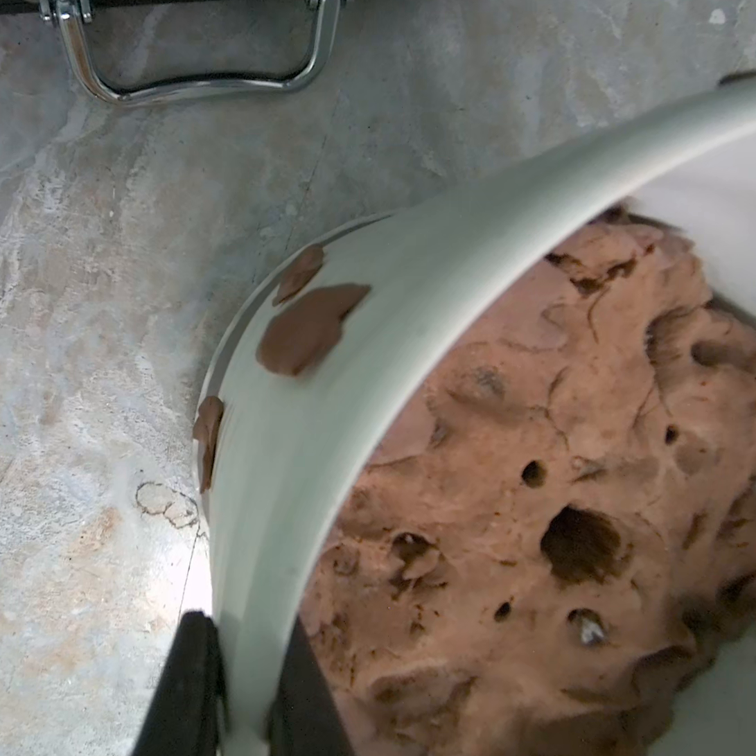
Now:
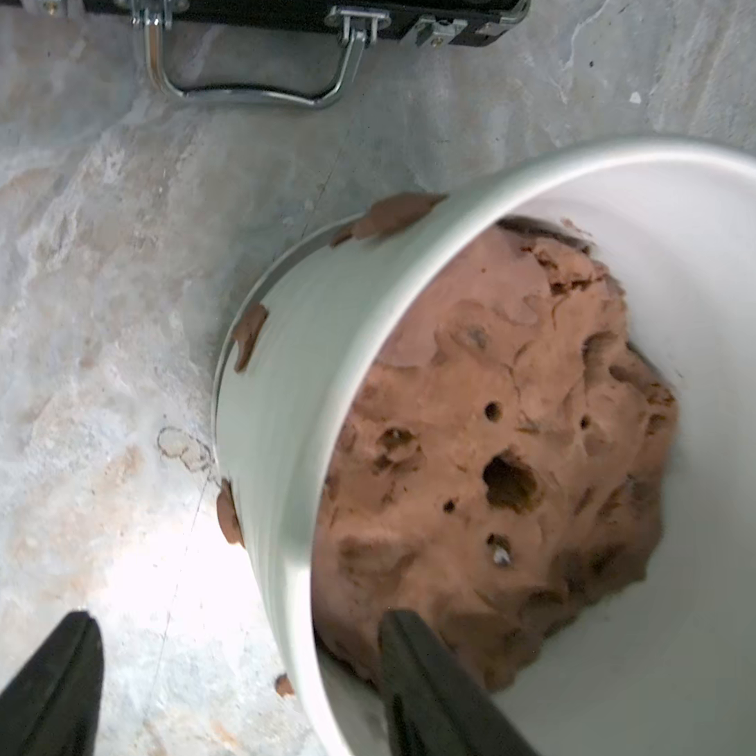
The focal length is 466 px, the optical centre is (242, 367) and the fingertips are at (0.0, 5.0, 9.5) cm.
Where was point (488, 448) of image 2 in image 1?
[538, 523]
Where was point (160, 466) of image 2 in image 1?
[142, 525]
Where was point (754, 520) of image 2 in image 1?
out of view
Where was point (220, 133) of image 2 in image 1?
[176, 136]
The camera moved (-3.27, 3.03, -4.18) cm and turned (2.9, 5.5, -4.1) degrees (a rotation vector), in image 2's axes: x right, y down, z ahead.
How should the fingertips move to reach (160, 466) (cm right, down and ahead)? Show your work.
Match in image 1: (142, 525)
Lens distortion: small
Corrected for the turn = (142, 525) rotated by (-2.9, -5.5, 4.1) degrees = (79, 547)
Parallax in x = 79 − 160 = -81 px
Pixels from centre = 79 − 242 = -163 px
Depth = (focal length × move right − pixels from centre × move ahead) ÷ parallax = (466 × (-3.27) − (-163) × (-4.18)) ÷ (-81) = (-1523.82 − 681.34) ÷ (-81) = -2205.16 ÷ (-81) = 27.2 cm
Right of the camera ≈ -4.8 cm
Down from the camera ≈ 5.4 cm
Offset = (right, down, depth) − fingertips = (-4.8, 5.4, 27.2) − (0.0, 5.0, 9.5) = (-4.8, 0.4, 17.7) cm
Would the fingertips close on that exact spot? no
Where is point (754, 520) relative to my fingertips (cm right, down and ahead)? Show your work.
Match in image 1: out of view, so can't triangulate
Estimated depth ≈ 17.4 cm
Right of the camera ≈ 19.2 cm
Down from the camera ≈ 5.3 cm
Offset = (right, down, depth) − fingertips = (19.2, 5.3, 17.4) − (0.0, 5.0, 9.5) = (19.2, 0.3, 7.9) cm
Would the fingertips close on that exact spot? no
